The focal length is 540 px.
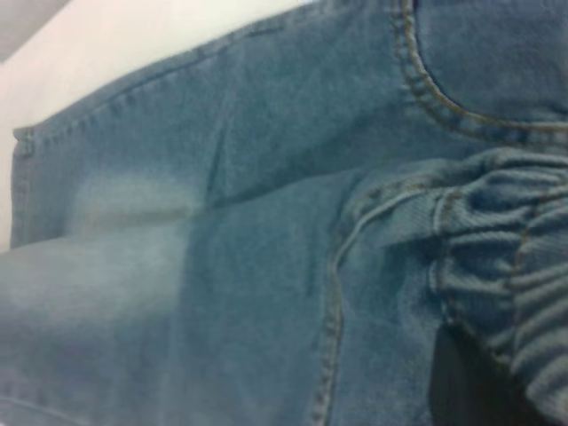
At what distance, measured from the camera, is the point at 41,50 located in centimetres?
54.3

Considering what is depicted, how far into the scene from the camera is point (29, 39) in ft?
1.84

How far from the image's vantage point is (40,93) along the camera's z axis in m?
0.53

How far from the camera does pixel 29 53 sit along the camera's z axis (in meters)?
0.56

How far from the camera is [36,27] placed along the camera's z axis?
550 millimetres

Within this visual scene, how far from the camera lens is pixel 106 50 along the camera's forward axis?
1.523 feet

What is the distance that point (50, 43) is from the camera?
0.53 metres

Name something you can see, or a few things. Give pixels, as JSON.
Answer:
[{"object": "ruched waistband", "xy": [505, 256]}]

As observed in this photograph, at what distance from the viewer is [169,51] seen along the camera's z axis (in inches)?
16.13
